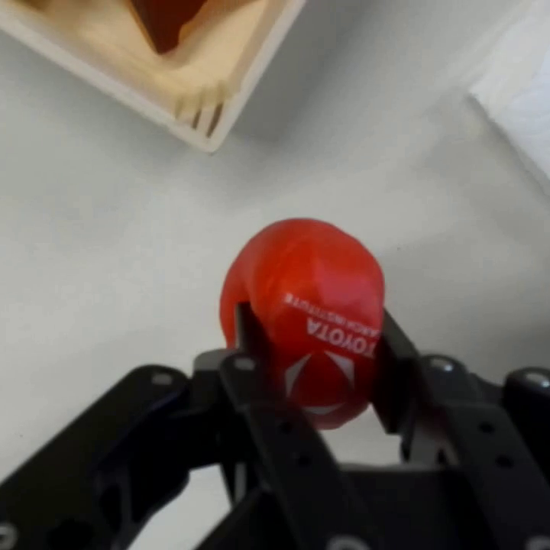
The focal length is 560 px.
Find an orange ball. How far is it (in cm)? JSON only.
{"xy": [312, 295], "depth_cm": 14.1}
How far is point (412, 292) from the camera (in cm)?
28.2
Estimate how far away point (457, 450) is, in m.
0.091
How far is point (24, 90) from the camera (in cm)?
23.4
